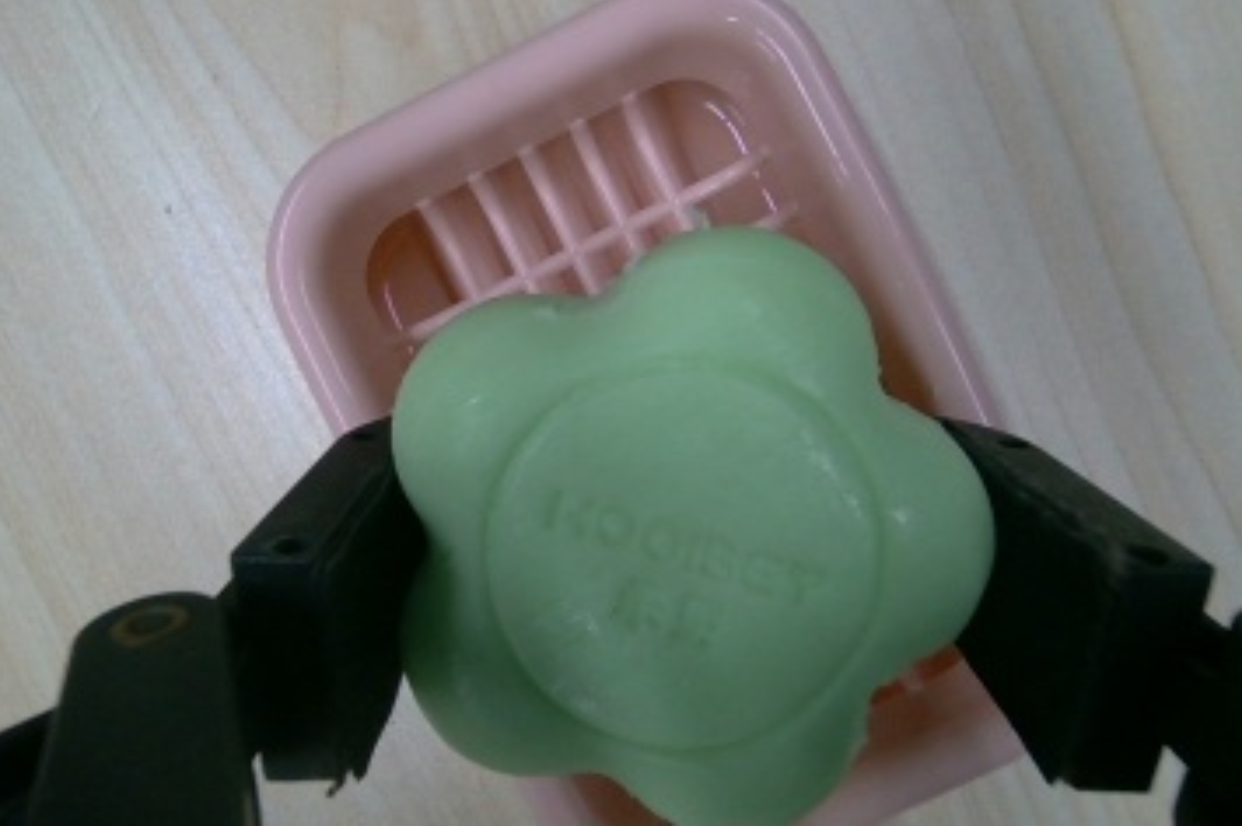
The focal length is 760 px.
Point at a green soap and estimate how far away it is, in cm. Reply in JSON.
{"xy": [708, 519], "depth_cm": 6.7}
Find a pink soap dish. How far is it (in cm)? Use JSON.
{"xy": [547, 169], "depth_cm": 12.3}
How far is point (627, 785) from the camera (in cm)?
7.4
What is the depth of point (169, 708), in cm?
5.5
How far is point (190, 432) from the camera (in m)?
0.142
